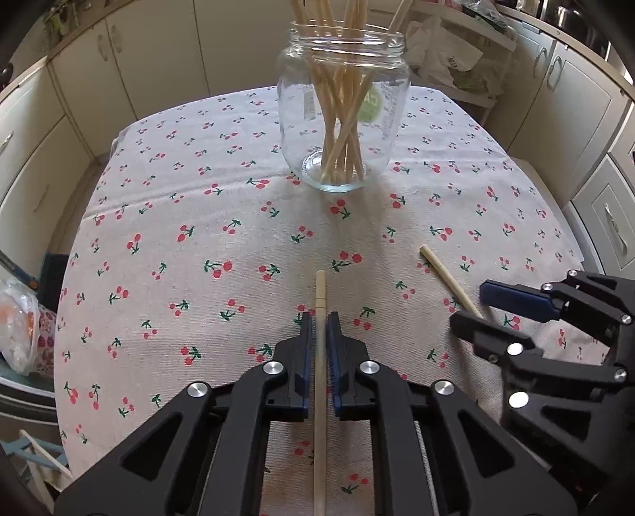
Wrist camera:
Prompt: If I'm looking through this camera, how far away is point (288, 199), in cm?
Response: Approximately 17.5 cm.

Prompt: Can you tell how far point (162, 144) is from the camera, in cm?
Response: Approximately 21.4 cm.

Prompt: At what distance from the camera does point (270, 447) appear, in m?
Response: Approximately 0.095 m.

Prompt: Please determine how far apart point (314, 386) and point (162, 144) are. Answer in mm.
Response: Approximately 278 mm.

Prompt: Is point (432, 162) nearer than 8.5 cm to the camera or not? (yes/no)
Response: No.

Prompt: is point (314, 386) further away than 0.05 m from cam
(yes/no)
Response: Yes.

